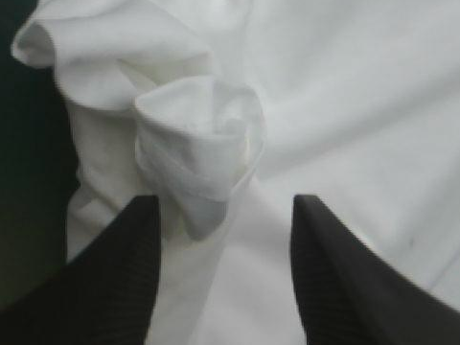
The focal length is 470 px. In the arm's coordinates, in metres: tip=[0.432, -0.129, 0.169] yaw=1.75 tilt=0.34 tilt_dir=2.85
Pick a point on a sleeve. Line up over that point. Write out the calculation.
Sleeve: pixel (200, 127)
Going straight down, the gripper lands at: (221, 210)
Error right in the image: about -0.006 m
Error up in the image: about 0.024 m
Image right, in the arm's axes = (cos(yaw), sin(yaw)) = (cos(1.75), sin(1.75)) = (-0.178, 0.984)
Image up, in the arm's axes = (-sin(yaw), cos(yaw)) = (-0.984, -0.178)
Move = error right * image right + error up * image up = -0.006 * (-0.178, 0.984) + 0.024 * (-0.984, -0.178) = (-0.023, -0.010) m
Target = tip + move = (0.432, -0.129) + (-0.023, -0.010) = (0.409, -0.139) m
Length of the move = sqrt((-0.023)^2 + (-0.010)^2) = 0.025 m
Lined up to begin with (within 0.02 m)? 0.025 >= 0.02, so no
